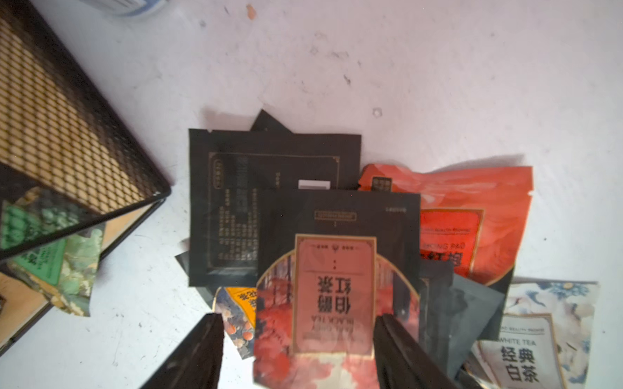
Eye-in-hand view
Judge whether point (471, 262) lies more than 21 cm away from the camera. (Y/N)
N
Out of point (506, 87) and point (47, 291), which one is the farther away?
point (47, 291)
What distance separates point (471, 262) from point (398, 22), in centimetres? A rough figure will do. Number only.
11
Compute the norm of the vector from point (506, 87) to point (34, 76). I need it in centimetres. A rough figure will do. Number only.
23
